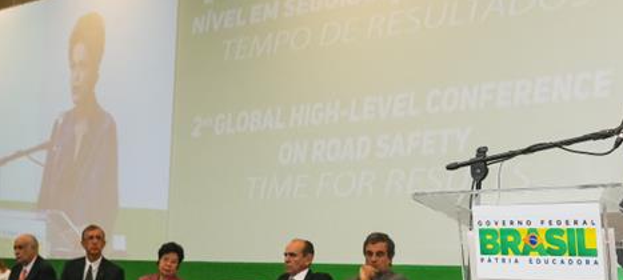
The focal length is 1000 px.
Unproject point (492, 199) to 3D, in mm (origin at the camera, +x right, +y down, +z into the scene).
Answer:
(446, 146, 2449)

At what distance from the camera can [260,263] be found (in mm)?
7061

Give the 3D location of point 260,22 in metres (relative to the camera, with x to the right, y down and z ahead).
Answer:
(-0.37, -0.87, 7.45)

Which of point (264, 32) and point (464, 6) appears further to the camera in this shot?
point (264, 32)

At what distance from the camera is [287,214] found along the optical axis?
22.8ft

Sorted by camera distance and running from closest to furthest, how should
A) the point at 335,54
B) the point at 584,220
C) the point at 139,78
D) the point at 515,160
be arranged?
the point at 584,220 < the point at 515,160 < the point at 335,54 < the point at 139,78

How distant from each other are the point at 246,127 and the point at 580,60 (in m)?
2.75

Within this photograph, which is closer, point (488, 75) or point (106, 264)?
point (488, 75)

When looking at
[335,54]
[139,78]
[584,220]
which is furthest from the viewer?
[139,78]

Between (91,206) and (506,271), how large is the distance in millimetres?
6636

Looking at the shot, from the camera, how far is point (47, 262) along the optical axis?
8162 mm

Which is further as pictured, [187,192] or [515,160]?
[187,192]

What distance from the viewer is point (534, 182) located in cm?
558

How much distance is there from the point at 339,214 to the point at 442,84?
1.13m

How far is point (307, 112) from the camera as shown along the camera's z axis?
694 centimetres

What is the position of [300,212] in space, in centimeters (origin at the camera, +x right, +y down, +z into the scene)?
(-7, 50, 685)

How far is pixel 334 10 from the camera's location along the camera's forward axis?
6.91 metres

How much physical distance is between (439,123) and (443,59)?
40 cm

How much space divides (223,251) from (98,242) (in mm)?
911

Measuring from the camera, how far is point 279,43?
7251 mm

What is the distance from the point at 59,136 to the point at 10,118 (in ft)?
3.19

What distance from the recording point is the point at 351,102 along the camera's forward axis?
6650 millimetres

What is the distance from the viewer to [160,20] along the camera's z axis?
8.20 metres
